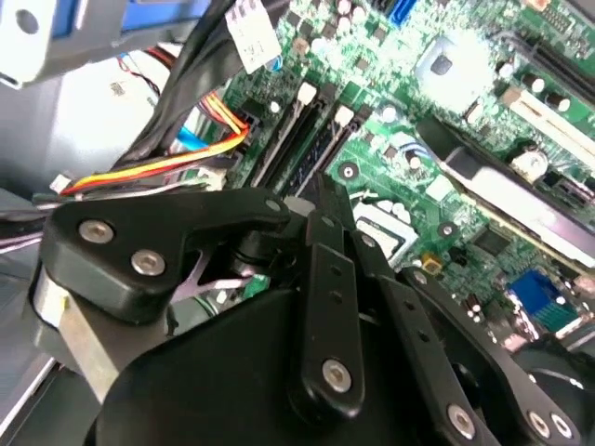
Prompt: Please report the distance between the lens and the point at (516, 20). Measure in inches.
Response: Its depth is about 6.6 inches.

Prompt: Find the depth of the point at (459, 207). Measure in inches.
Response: It's 8.7 inches away.

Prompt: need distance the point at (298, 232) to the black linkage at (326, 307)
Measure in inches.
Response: Around 1.8 inches, point to point.

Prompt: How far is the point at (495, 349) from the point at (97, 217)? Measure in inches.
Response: About 4.2 inches apart.

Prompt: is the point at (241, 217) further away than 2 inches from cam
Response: Yes

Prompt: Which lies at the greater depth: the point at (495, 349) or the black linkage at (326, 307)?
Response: The point at (495, 349) sits farther back.

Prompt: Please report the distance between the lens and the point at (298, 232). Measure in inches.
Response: Roughly 4.8 inches.

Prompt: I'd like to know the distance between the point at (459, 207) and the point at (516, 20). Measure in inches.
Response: 4.0 inches

